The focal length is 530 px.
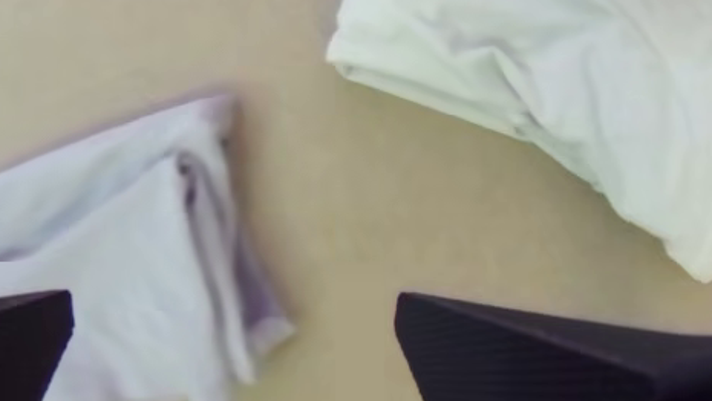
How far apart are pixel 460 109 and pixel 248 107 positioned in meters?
0.130

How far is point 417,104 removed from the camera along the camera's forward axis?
319 millimetres

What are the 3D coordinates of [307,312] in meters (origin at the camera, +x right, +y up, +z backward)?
(-0.029, -0.070, -0.322)

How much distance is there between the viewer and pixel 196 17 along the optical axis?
317 mm

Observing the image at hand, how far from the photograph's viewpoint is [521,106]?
0.285 metres

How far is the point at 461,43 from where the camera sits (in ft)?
0.893

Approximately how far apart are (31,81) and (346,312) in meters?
0.272

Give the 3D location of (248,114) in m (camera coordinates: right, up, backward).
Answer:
(-0.066, 0.054, -0.319)

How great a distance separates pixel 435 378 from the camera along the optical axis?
97 mm

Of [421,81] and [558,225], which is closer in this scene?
[421,81]

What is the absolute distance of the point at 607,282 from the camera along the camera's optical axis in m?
0.321

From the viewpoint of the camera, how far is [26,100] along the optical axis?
31.7 cm

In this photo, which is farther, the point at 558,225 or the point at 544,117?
the point at 558,225

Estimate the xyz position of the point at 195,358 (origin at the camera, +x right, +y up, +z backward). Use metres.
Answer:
(-0.101, -0.104, -0.320)

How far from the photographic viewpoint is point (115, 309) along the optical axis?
12.37 inches

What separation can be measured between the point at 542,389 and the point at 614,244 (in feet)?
0.963

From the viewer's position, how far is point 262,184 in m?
0.320

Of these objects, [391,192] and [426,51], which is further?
[391,192]

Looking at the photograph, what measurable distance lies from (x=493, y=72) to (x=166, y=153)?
0.666 feet

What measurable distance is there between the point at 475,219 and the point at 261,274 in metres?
0.137

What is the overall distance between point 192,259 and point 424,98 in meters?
0.172
